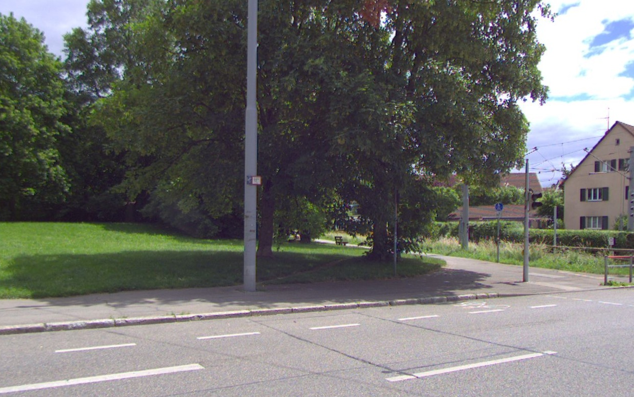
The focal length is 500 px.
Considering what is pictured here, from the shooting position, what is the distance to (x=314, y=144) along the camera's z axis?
581 inches

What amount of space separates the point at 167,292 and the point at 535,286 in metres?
10.5

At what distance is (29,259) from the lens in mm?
14398

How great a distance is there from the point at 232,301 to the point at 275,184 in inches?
257

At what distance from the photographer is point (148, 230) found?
105ft

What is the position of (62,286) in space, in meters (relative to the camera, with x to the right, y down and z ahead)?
(-5.70, 1.88, 10.72)

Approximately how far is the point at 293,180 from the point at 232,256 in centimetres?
526

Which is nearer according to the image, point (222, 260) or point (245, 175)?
point (245, 175)

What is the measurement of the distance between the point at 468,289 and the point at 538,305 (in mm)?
2166

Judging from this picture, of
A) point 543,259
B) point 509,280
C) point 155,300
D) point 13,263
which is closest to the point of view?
point 155,300

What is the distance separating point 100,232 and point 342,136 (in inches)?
841

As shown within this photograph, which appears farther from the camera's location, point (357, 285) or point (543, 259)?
point (543, 259)

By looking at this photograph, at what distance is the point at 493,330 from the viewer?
26.7 feet

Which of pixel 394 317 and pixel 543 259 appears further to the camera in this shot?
pixel 543 259

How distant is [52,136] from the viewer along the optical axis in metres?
33.8

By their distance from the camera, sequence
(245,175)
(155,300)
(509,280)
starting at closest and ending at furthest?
1. (155,300)
2. (245,175)
3. (509,280)

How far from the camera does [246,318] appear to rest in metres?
8.72

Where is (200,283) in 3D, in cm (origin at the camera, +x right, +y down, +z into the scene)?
(-296, 208, 1241)

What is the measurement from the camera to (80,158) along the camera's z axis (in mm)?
36945

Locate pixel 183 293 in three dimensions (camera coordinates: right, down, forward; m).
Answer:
(-2.94, 2.00, 10.69)

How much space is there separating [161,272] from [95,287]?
2.41 metres

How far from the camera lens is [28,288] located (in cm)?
1028

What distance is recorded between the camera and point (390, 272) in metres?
16.5
